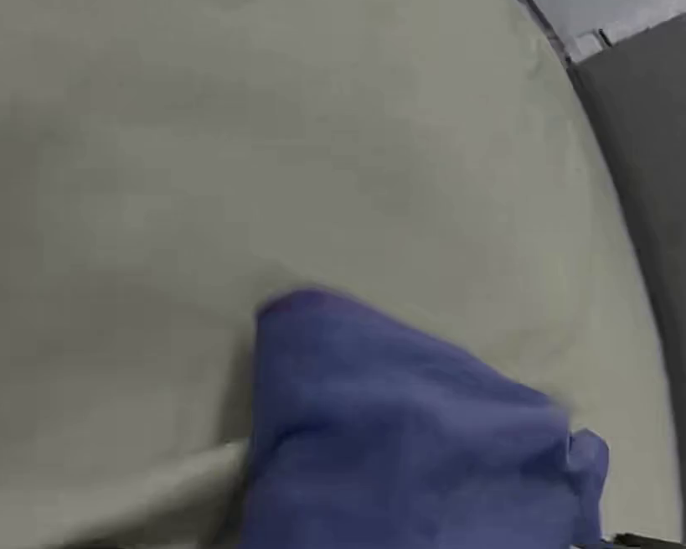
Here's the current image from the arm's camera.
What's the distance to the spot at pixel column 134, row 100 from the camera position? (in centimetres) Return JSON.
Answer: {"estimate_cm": 16.3}
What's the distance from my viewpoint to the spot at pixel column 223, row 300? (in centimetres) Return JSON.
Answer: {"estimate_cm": 16.3}
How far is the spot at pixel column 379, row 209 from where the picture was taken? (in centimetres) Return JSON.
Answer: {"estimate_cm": 24.6}
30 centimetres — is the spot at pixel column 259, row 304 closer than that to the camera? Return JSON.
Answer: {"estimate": true}
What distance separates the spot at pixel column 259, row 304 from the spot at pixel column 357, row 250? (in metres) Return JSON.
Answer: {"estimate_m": 0.065}
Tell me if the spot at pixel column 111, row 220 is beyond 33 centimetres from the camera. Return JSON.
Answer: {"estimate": false}
